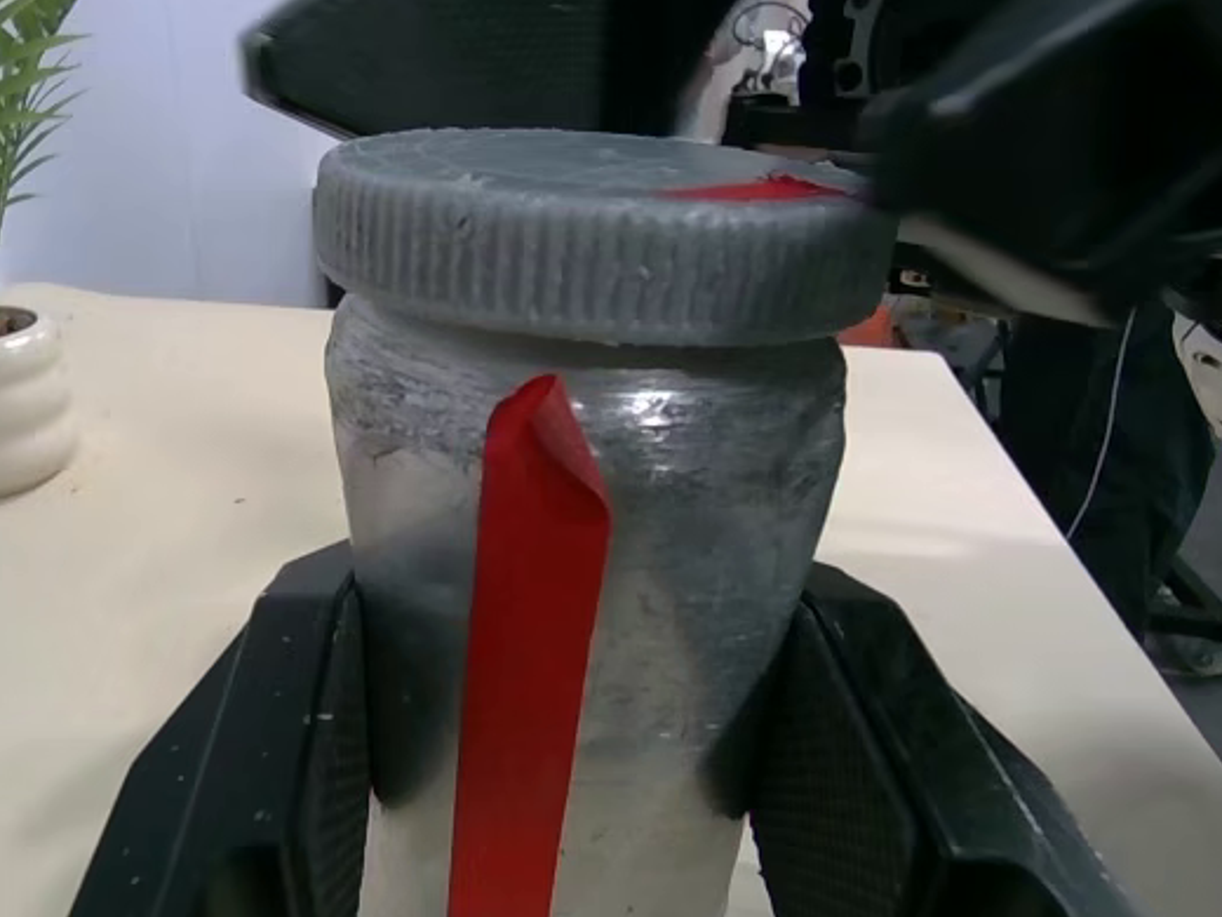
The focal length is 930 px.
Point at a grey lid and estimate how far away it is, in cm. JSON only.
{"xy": [504, 231], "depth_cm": 6.0}
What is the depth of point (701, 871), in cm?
8.4
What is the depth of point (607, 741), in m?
0.073
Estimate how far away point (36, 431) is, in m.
0.469
